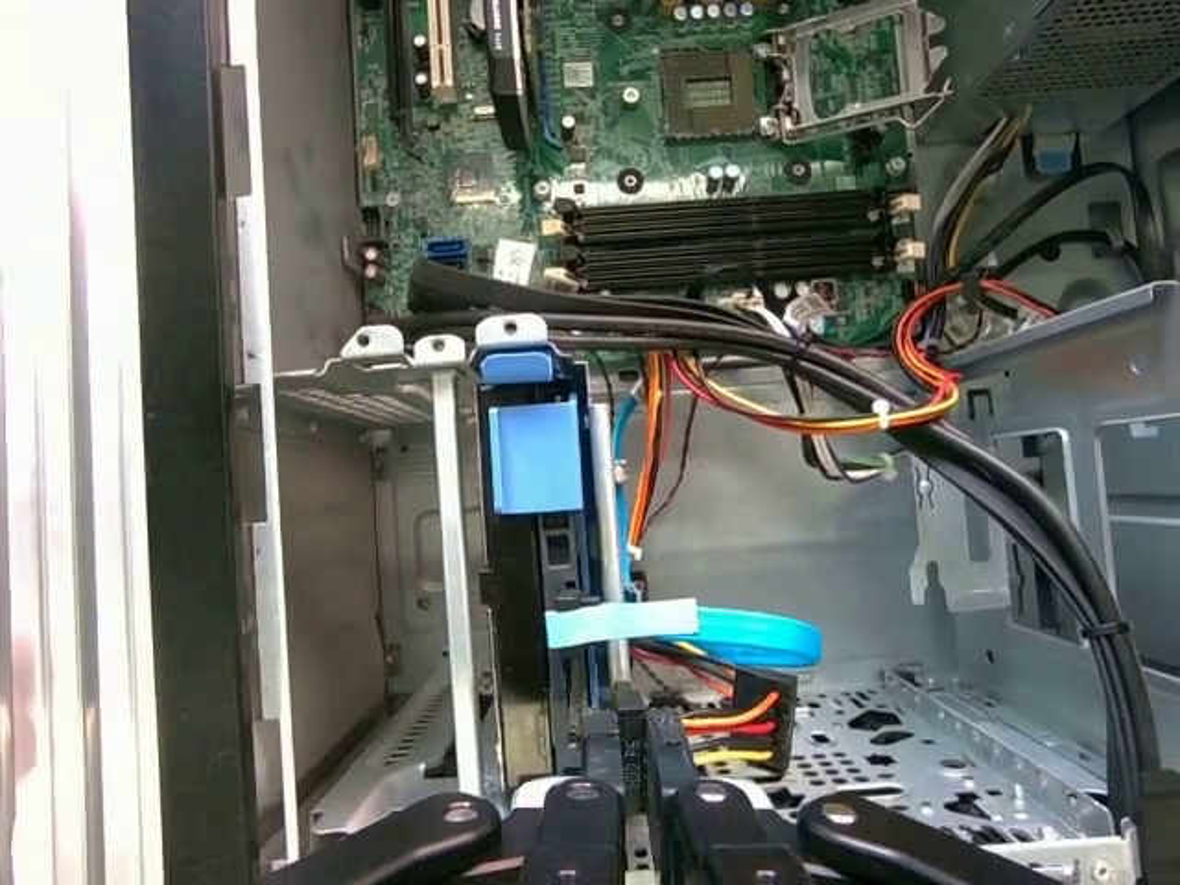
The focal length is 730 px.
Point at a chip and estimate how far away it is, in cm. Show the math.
Position in the image: (710, 100)
Edge pixels: (665, 96), (755, 89)
Size in pixels = sqrt((755 - 665)^2 + (96 - 89)^2) = 90 px
True size ≈ 4.0 cm
Distance = focal length * true size / size in pixels = 730 * 4.0 / 90 = 32.4 cm
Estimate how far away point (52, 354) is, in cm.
33.6
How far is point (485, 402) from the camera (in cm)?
18.1
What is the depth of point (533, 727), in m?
0.177
